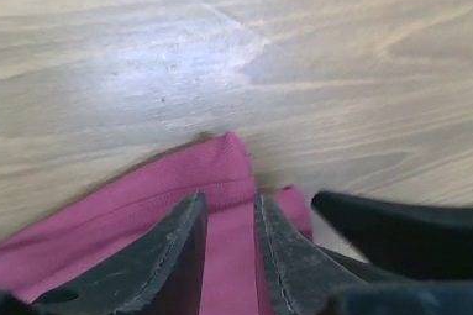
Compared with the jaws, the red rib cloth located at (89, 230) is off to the left.
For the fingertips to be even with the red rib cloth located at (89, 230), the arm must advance three centimetres.
